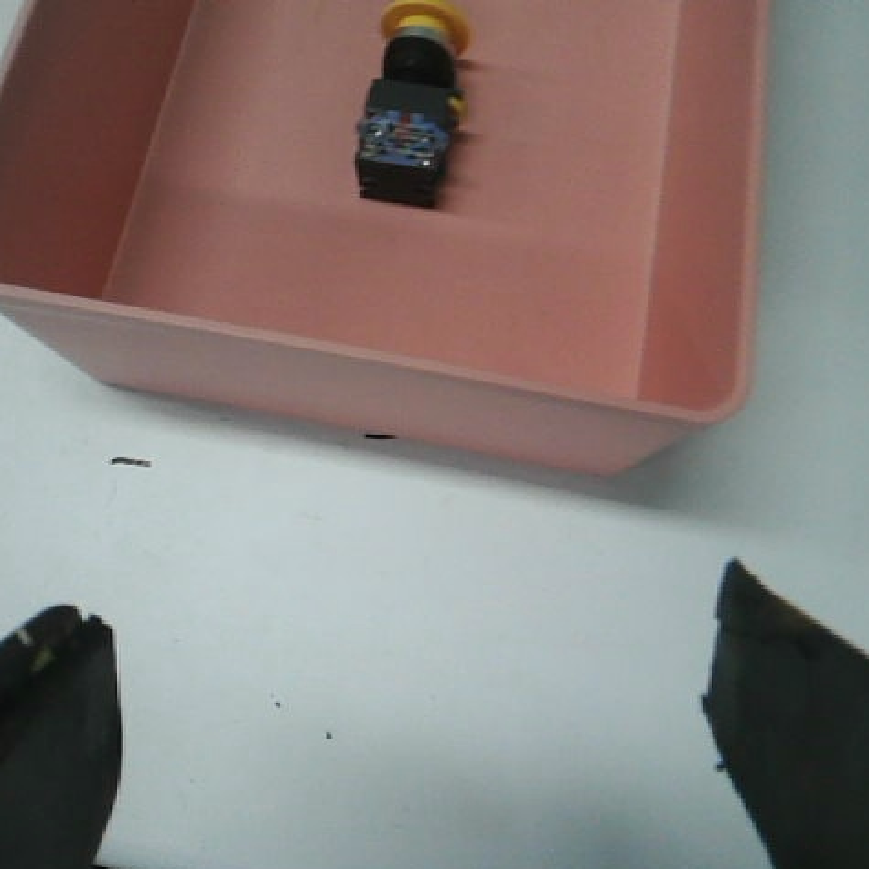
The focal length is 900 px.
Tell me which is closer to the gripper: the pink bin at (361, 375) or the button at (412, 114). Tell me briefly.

the pink bin

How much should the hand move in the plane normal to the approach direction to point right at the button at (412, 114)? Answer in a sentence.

It's 0.4 cm to the right and 5.8 cm up in the gripper's frame.

